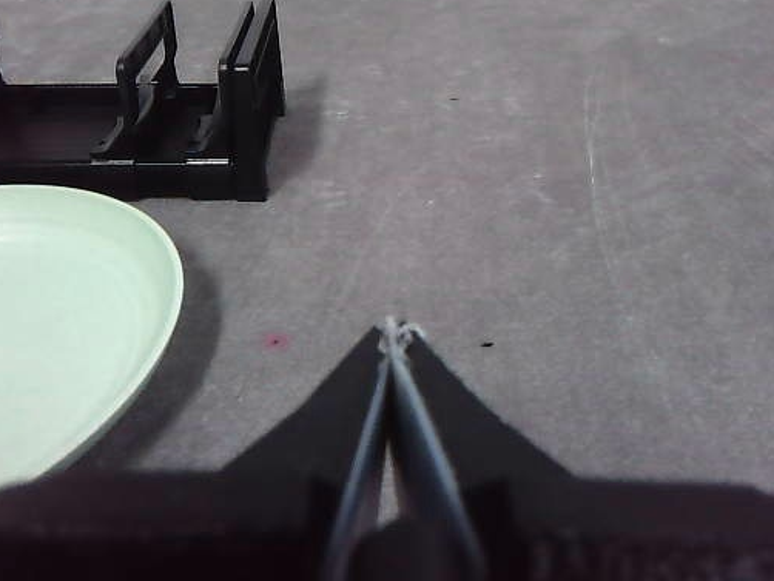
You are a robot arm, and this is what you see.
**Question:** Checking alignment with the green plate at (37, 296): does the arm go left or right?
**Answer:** left

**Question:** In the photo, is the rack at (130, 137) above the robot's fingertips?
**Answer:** yes

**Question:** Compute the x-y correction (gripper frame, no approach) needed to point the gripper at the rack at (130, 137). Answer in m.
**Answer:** left 0.151 m, down 0.032 m

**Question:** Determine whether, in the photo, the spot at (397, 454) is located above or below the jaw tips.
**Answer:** below

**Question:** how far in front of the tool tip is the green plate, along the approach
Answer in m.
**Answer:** approximately 0.177 m

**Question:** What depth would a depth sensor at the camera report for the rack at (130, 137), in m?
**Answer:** approximately 0.392 m

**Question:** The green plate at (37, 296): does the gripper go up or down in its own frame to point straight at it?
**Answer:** down

